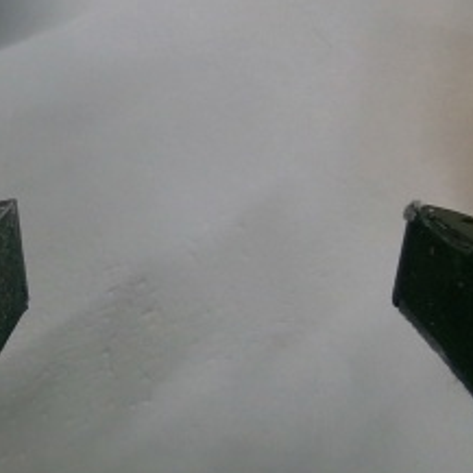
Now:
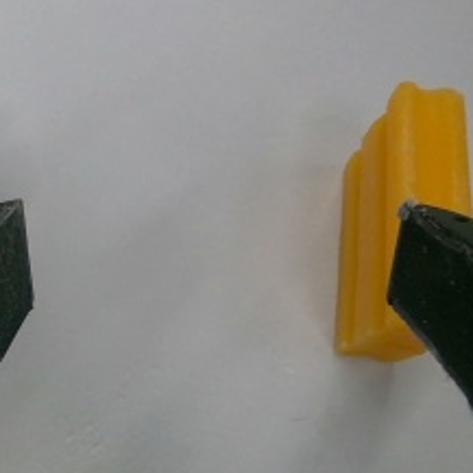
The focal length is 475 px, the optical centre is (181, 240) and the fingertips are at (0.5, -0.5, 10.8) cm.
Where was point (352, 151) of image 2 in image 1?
out of view
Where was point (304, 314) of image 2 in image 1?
[446, 198]
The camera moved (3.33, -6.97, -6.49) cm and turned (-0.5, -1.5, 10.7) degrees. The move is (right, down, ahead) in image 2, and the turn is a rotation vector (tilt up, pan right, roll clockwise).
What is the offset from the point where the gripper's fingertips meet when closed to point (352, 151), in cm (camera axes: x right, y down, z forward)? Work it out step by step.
Same point in image 1: out of view, so can't triangulate
Estimated depth: about 26.8 cm
Right of the camera = (x - centre x) * depth / focal length = (352 - 181) * 26.8 / 475 = 9.6 cm
Down from the camera = (y - centre y) * depth / focal length = (151 - 240) * 26.8 / 475 = -5.0 cm
From the fingertips = (right, down, depth) - fingertips = (9.6, -5.0, 26.8) - (0.5, -0.5, 10.8) = (9.1, -4.5, 16.0) cm
If I closed now, would that point be between the fingertips? no
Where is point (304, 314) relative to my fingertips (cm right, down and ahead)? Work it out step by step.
Same point in image 1: (446, 198)
Lens distortion: small
Corrected for the turn = (446, 198) rotated by (0.5, 1.5, -10.7) degrees = (450, 143)
Shift in y = 143 - 314 = -171 px
Pixels from centre = 143 - 240 = -97 px
Depth = (focal length * move down - pixels from centre * move ahead) / shift = (475 * (-6.97) - (-97) * (-6.49)) / (-171) = (-3310.75 - 629.53) / (-171) = -3940.28 / (-171) = 23.0 cm
Right of the camera = (x - centre x) * depth / focal length = (304 - 181) * 23.0 / 475 = 6.0 cm
Down from the camera = (y - centre y) * depth / focal length = (314 - 240) * 23.0 / 475 = 3.6 cm
From the fingertips = (right, down, depth) - fingertips = (6.0, 3.6, 23.0) - (0.5, -0.5, 10.8) = (5.5, 4.1, 12.2) cm
If I closed now, would that point be between the fingertips? no
